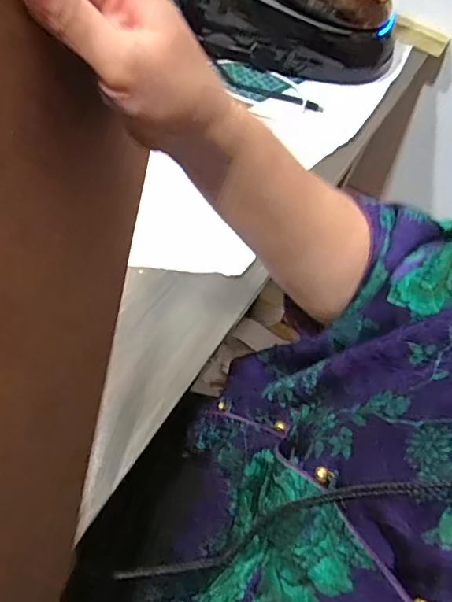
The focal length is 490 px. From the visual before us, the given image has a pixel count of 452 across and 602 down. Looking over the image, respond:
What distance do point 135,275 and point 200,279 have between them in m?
0.068

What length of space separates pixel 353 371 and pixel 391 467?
92 millimetres

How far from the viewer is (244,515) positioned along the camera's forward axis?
15.14 inches

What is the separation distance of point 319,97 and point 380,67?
0.353ft

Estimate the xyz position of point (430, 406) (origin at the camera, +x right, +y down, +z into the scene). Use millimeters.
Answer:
(104, 57, 267)

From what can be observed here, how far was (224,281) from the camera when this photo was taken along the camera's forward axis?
1.693 ft

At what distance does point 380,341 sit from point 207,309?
210 millimetres

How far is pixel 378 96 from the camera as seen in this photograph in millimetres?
775

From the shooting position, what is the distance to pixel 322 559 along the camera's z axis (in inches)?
9.68

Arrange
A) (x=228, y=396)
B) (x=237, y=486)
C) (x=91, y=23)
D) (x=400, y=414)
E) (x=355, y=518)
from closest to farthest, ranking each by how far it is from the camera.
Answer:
(x=91, y=23), (x=355, y=518), (x=400, y=414), (x=237, y=486), (x=228, y=396)

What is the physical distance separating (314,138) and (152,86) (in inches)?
22.80

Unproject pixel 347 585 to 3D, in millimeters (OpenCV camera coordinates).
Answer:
(55, 133, 229)

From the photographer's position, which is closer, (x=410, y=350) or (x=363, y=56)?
(x=410, y=350)

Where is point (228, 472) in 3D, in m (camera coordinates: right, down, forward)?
(0.000, 0.154, 0.428)

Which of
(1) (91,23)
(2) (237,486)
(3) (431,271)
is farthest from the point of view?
(2) (237,486)

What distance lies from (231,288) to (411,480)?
0.303m

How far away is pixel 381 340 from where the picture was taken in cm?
32.1

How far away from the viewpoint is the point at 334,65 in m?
0.732

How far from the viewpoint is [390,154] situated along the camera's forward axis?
1.042 metres

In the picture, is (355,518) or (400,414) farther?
(400,414)

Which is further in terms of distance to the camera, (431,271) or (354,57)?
(354,57)

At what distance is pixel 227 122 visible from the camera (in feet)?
0.887

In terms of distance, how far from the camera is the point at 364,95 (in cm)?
76.5
